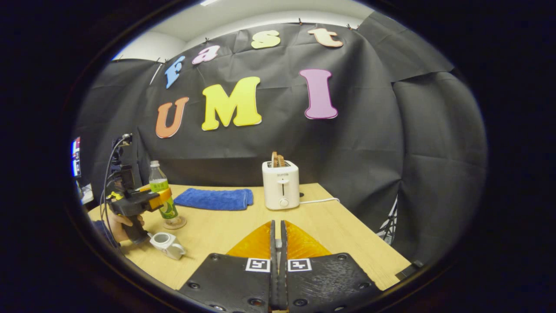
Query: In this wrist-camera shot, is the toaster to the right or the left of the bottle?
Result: right
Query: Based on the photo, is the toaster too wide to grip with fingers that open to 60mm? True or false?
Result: true
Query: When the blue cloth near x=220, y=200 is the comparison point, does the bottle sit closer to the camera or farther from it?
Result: closer
